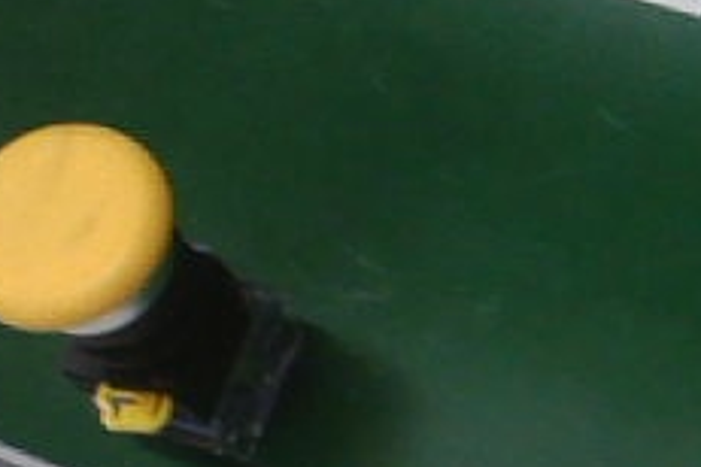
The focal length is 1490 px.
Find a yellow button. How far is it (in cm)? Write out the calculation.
Pixel: (62, 231)
Edge pixels: (62, 125), (62, 329)
Size in pixels = 329 − 125 = 204 px
Physical size ≈ 3.6 cm
Distance = focal length × physical size ÷ size in pixels = 1490 × 3.6 ÷ 204 = 26.3 cm
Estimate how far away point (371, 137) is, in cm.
33.9
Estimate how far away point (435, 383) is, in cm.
31.5
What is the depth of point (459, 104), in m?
0.338
